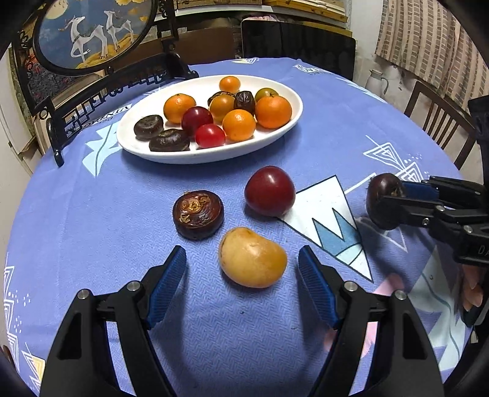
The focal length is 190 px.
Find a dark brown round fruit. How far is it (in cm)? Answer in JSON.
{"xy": [384, 218], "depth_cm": 10.7}
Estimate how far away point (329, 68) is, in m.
1.073
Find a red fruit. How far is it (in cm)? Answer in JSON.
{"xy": [269, 191], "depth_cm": 13.0}
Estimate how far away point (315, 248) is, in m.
0.135
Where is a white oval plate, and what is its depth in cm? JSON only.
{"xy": [201, 89], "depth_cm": 29.9}
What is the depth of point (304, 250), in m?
0.109
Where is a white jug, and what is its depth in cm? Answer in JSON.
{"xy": [374, 83], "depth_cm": 90.6}
